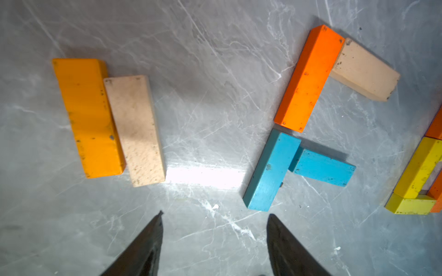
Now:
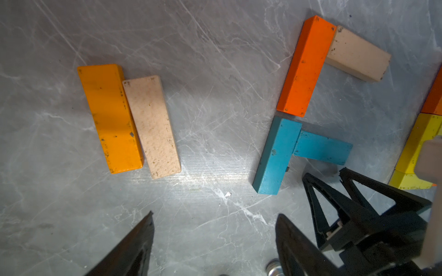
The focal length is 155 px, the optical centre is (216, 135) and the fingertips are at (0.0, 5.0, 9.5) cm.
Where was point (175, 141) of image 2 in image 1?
[161, 148]
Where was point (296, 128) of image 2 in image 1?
[294, 144]
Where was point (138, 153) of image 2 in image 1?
[118, 158]
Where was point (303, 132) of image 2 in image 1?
[305, 150]
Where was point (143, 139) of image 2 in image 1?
[124, 143]
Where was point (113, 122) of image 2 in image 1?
[91, 123]
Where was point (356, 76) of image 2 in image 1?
[361, 93]
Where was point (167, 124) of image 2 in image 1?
[152, 129]
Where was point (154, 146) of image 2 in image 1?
[136, 151]
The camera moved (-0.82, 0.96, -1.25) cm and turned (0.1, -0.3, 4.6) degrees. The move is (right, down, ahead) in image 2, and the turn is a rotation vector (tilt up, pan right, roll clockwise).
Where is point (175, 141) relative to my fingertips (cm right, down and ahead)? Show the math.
Same point in image 1: (161, 148)
Lens distortion: small
With the camera's turn undone = (161, 148) rotated by (-0.1, 0.3, -4.6) degrees = (163, 153)
Parallax in x = 163 - 175 = -12 px
Pixels from centre = 163 - 216 = -53 px
Depth = (focal length × move right - pixels from centre × move ahead) / parallax = (155 × (-0.82) - (-53) × (-1.25)) / (-12) = (-127.1 - 66.25) / (-12) = -193.35 / (-12) = 16.1 cm
Right of the camera = (x - centre x) × depth / focal length = (175 - 216) × 16.1 / 155 = -4.3 cm
Down from the camera = (y - centre y) × depth / focal length = (141 - 135) × 16.1 / 155 = 0.6 cm
From the fingertips = (right, down, depth) - fingertips = (-4.3, 0.6, 16.1) - (0.0, 5.0, 9.5) = (-4.3, -4.4, 6.6) cm
If I closed now, would that point be between the fingertips? no
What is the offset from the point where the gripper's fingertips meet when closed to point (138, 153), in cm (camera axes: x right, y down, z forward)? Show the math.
Same point in image 1: (118, 158)
Lens distortion: small
With the camera's turn undone = (118, 158) rotated by (-0.1, 0.3, -4.6) degrees = (121, 166)
Parallax in x = 121 - 138 = -17 px
Pixels from centre = 121 - 216 = -95 px
Depth = (focal length × move right - pixels from centre × move ahead) / parallax = (155 × (-0.82) - (-95) × (-1.25)) / (-17) = (-127.1 - 118.75) / (-17) = -245.85 / (-17) = 14.5 cm
Right of the camera = (x - centre x) × depth / focal length = (138 - 216) × 14.5 / 155 = -7.3 cm
Down from the camera = (y - centre y) × depth / focal length = (153 - 135) × 14.5 / 155 = 1.7 cm
From the fingertips = (right, down, depth) - fingertips = (-7.3, 1.7, 14.5) - (0.0, 5.0, 9.5) = (-7.3, -3.3, 5.0) cm
If I closed now, would that point be between the fingertips? no
